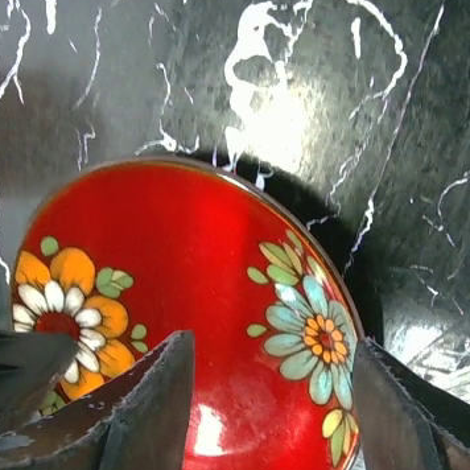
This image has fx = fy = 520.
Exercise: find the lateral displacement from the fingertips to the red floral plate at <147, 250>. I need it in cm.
4.8 to the left
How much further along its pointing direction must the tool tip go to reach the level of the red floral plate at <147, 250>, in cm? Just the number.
5.9
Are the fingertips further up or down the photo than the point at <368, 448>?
up
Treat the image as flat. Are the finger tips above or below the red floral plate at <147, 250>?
below
